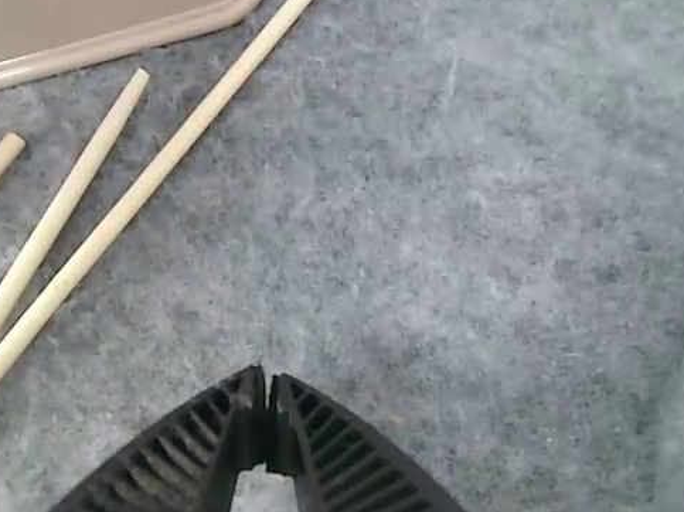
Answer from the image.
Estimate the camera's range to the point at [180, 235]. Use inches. 6.7 inches.
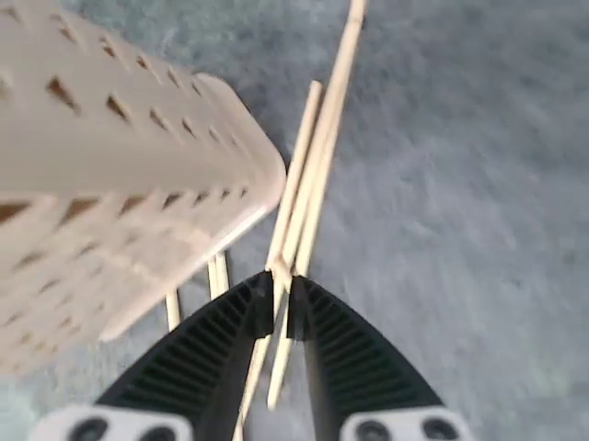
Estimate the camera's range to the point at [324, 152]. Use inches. 7.5 inches.
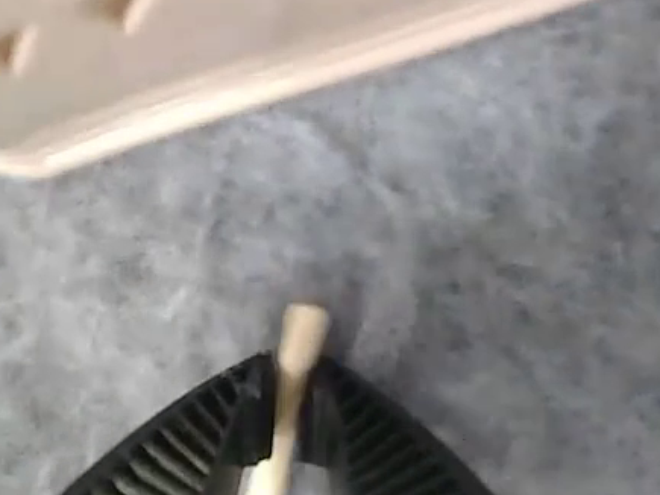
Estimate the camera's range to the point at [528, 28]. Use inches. 4.5 inches.
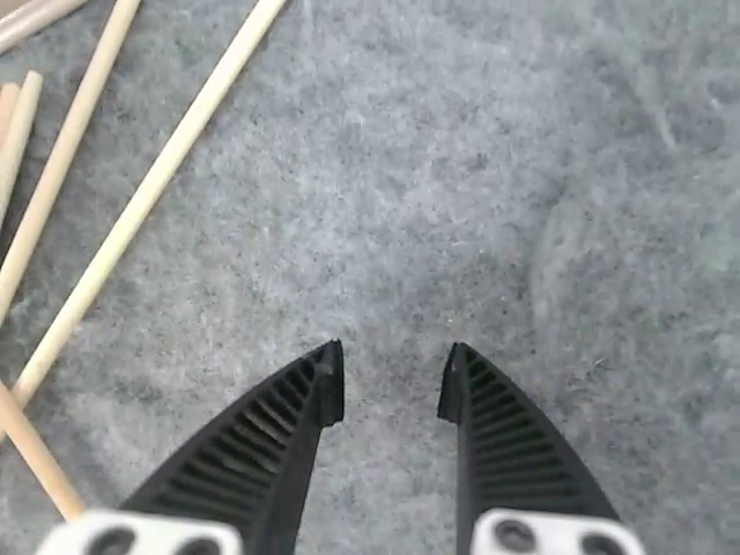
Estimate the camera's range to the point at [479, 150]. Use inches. 5.5 inches.
